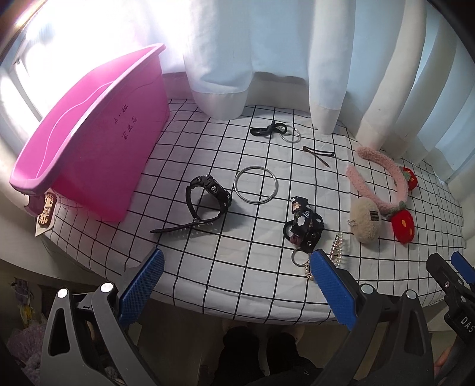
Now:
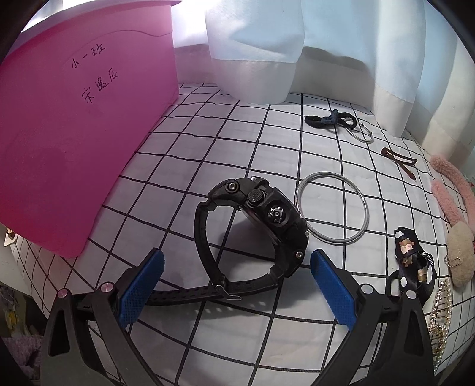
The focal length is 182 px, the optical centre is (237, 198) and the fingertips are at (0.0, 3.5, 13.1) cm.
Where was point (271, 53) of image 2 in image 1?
[228, 87]
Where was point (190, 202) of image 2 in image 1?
[183, 185]
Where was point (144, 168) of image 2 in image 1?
[155, 168]
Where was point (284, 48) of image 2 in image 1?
[237, 82]
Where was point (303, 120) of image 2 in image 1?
[249, 131]
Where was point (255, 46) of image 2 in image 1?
[217, 83]
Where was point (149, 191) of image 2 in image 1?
[160, 181]
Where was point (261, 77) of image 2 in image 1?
[222, 104]
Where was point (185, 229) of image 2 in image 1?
[182, 199]
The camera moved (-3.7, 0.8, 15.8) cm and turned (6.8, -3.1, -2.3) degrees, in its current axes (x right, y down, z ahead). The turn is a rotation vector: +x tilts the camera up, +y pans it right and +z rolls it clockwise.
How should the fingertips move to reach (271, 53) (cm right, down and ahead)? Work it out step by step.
In image 1: (228, 87)
Lens distortion: too large to triangulate
Depth by eye ≈ 17.8 cm
Right of the camera ≈ 4.4 cm
Down from the camera ≈ -18.8 cm
Offset = (right, down, depth) − fingertips = (4.4, -18.8, 17.8) − (0.0, 3.5, 13.1) = (4.4, -22.3, 4.7) cm
Would the fingertips close on that exact spot? no
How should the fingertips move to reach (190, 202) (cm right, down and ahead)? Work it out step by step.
In image 1: (183, 185)
Lens distortion: small
Corrected for the turn = (183, 185) rotated by (-6.8, 3.1, 2.3) degrees = (194, 205)
Shift in x = 194 − 190 = 4 px, too small to triangulate
Depth by eye ≈ 15.0 cm
Right of the camera = (x − centre x) × depth / focal length = (190 − 237) × 15.0 / 182 = -3.9 cm
Down from the camera = (y − centre y) × depth / focal length = (202 − 198) × 15.0 / 182 = 0.3 cm
Offset = (right, down, depth) − fingertips = (-3.9, 0.3, 15.0) − (0.0, 3.5, 13.1) = (-3.9, -3.2, 1.9) cm
Would the fingertips close on that exact spot? no
